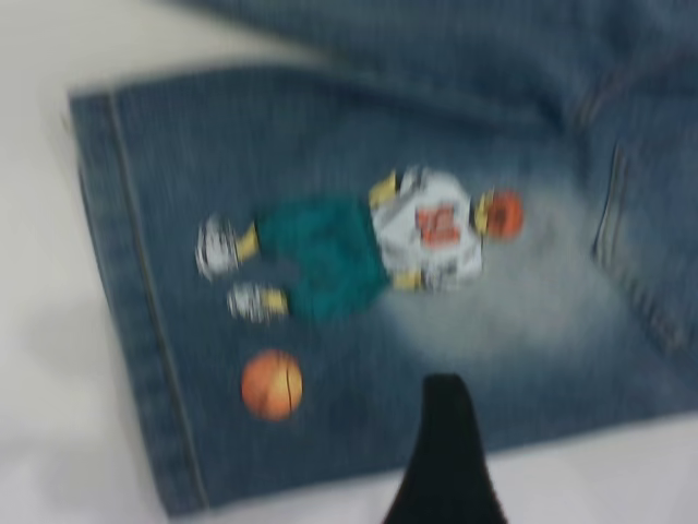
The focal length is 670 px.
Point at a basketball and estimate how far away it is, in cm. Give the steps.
Position in the image: (273, 384)
Edge pixels: (272, 349), (272, 420)
Apparent span = 420 − 349 = 71 px
True span ≈ 2.7 cm
Depth = focal length × true span ÷ apparent span = 670 × 2.7 ÷ 71 = 25.5 cm
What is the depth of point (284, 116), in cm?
27.4
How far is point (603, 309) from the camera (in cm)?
28.9
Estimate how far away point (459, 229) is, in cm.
28.1
